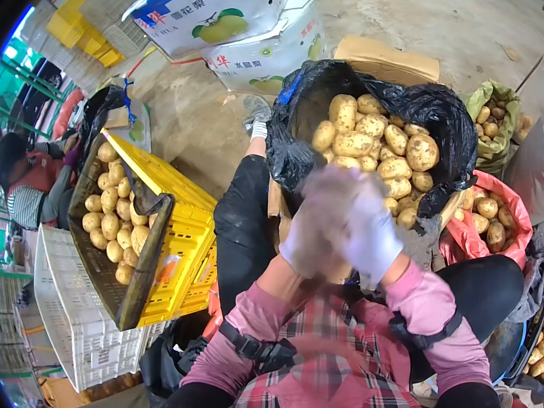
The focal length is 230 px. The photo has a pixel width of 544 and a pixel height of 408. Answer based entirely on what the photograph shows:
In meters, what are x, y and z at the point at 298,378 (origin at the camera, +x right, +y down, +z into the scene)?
(0.022, 0.218, 0.233)

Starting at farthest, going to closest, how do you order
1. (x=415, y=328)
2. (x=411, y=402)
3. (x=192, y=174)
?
(x=192, y=174), (x=415, y=328), (x=411, y=402)

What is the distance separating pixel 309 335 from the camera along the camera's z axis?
39.1 cm

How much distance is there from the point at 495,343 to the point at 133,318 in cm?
115.2

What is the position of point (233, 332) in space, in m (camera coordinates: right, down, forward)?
(-0.064, 0.185, 0.302)

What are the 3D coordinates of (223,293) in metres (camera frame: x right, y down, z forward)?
(-0.122, 0.209, 0.524)

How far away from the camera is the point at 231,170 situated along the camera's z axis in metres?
0.989

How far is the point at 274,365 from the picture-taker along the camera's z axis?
31.3 centimetres

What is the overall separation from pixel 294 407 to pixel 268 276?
187 mm

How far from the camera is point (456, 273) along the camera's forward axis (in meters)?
0.299

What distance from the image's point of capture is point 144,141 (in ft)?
3.676

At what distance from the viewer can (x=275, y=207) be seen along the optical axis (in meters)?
0.471

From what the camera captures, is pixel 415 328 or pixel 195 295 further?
pixel 195 295

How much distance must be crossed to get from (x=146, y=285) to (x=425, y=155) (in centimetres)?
76.7

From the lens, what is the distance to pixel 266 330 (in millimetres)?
304

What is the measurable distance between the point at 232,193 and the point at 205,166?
0.474m

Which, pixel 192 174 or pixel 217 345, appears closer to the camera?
pixel 217 345

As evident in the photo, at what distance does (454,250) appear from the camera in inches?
22.14

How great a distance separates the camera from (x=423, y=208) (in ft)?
1.385

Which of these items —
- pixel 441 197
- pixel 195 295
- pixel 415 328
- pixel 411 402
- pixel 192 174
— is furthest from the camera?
pixel 192 174

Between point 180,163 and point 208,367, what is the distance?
38.08 inches

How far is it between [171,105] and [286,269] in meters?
1.282

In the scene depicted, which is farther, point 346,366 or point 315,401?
point 346,366
